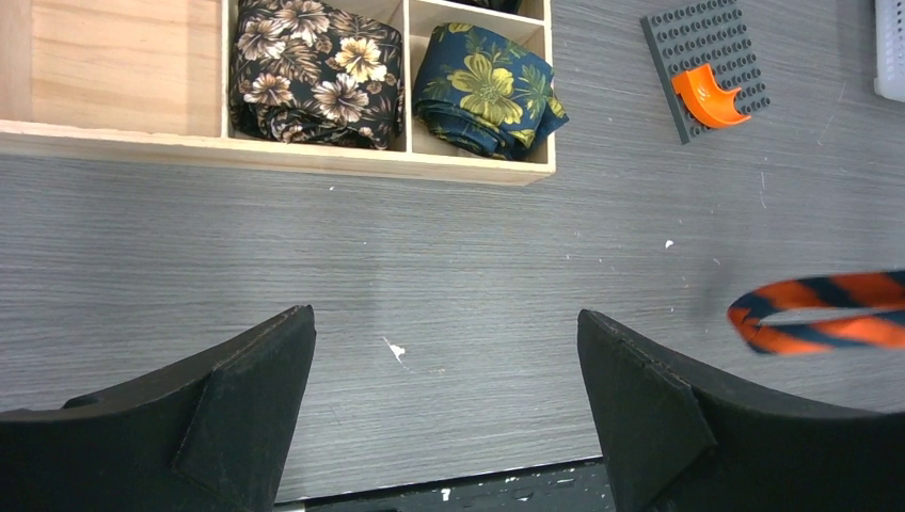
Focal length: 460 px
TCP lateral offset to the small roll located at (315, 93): 72 mm left
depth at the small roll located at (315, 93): 249 mm
